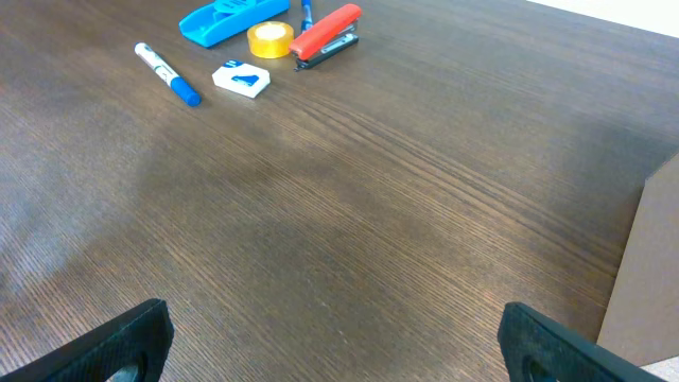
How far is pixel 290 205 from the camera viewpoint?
0.268 metres

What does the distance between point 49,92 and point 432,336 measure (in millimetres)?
439

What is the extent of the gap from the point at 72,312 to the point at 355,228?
7.49 inches

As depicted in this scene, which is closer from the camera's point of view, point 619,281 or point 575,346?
point 575,346

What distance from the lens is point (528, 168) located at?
293 millimetres

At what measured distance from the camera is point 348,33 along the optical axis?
1.353 feet

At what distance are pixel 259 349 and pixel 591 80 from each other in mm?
433

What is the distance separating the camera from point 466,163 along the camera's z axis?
0.973 feet

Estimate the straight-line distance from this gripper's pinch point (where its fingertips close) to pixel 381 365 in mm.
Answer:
122

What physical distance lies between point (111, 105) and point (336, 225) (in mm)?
272

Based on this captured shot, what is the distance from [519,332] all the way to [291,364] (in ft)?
0.478

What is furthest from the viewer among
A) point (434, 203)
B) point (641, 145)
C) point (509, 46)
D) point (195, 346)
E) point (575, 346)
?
point (509, 46)

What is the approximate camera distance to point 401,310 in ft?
0.705

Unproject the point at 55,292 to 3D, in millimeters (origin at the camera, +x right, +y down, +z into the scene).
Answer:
(-182, 67, 221)

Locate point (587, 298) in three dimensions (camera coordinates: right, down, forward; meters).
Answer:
(0.161, 0.070, 0.219)

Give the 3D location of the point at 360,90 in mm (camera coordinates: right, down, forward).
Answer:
(25, -105, 365)

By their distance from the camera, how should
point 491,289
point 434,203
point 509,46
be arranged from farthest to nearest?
point 509,46, point 434,203, point 491,289

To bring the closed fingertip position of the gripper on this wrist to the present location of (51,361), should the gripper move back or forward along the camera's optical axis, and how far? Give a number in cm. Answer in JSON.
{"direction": "back", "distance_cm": 3.4}

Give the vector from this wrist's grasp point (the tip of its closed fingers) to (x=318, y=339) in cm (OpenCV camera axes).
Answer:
(-1.0, 5.4, 10.9)

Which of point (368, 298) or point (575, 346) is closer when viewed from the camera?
point (575, 346)

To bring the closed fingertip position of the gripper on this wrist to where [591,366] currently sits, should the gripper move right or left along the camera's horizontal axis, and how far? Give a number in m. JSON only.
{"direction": "right", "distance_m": 0.046}

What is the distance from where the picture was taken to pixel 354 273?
23.1 cm

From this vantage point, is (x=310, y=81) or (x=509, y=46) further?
(x=509, y=46)

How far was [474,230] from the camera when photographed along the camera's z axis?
25.2 centimetres

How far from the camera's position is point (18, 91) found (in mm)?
363

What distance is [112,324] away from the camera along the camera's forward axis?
0.245ft
